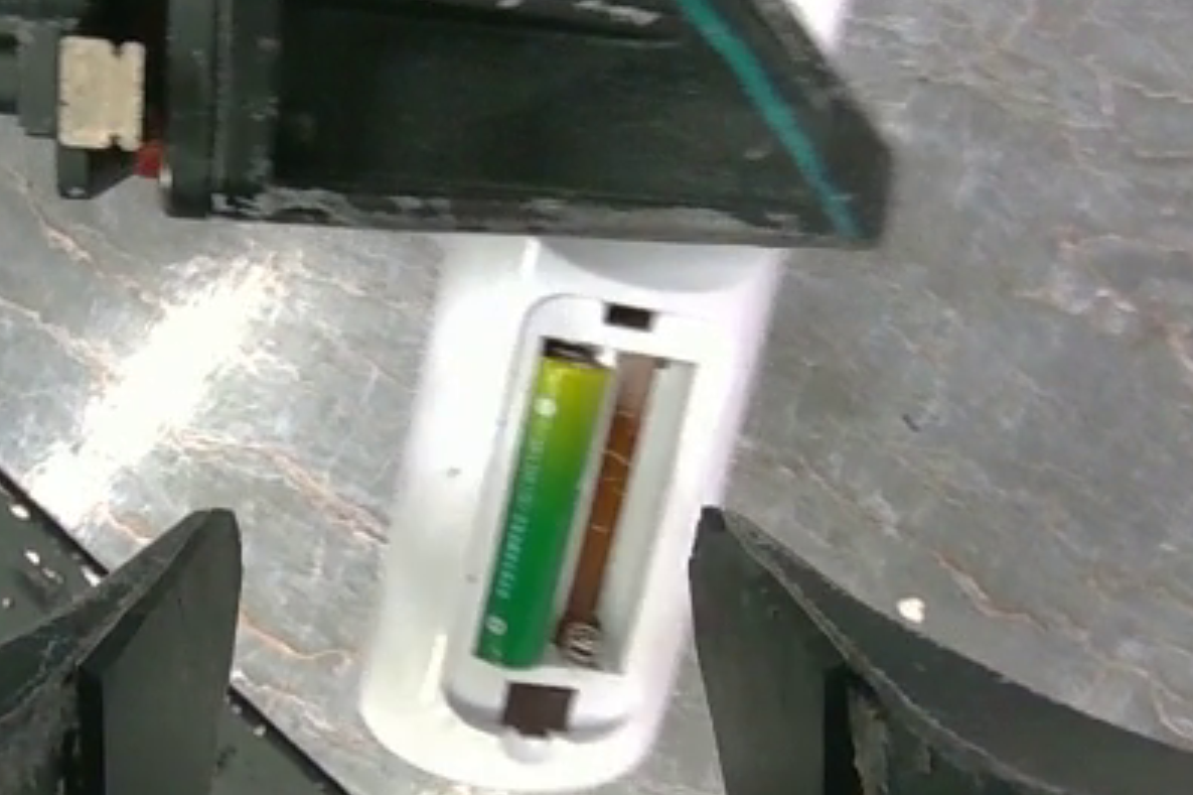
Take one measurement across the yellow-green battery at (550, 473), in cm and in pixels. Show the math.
True size: about 4.4 cm
Opposite edges: (506, 666), (579, 351)
Apparent size = sqrt((579 - 506)^2 + (666 - 351)^2) = 323 px
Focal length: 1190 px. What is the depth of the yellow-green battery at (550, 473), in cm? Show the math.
Depth = focal length * true size / apparent size = 1190 * 4.4 / 323 = 16.2 cm
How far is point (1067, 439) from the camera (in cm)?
32.5
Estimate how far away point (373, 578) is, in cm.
34.2
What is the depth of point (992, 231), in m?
0.324
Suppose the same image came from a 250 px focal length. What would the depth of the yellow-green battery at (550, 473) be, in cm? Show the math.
Depth = focal length * true size / apparent size = 250 * 4.4 / 323 = 3.4 cm
